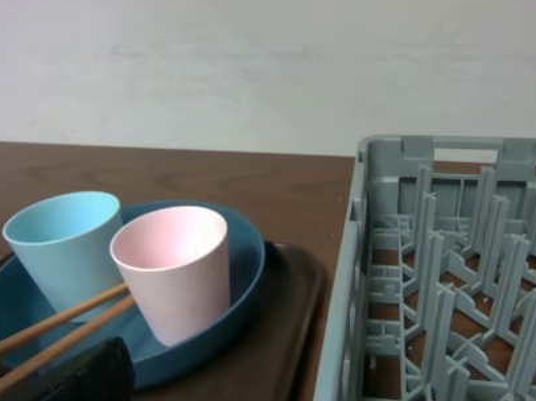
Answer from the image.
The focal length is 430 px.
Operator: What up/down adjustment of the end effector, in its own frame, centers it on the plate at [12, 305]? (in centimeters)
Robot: You'd move 11.6 centimeters down.
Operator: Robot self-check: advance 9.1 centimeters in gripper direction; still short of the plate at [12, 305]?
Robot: yes
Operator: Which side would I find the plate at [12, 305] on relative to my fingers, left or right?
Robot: The plate at [12, 305]? left.
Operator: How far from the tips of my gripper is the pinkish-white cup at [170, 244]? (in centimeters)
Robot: Estimated at 24.7 centimeters.
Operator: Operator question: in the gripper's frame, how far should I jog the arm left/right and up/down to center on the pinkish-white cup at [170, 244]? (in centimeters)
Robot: Go 11.8 centimeters left and 7.8 centimeters down.
